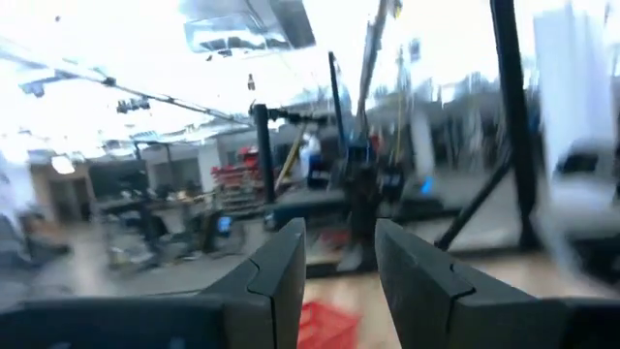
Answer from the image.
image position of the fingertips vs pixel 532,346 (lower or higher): higher
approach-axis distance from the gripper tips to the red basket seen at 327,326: 0.24 meters
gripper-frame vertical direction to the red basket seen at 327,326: down
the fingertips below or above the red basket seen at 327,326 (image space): above
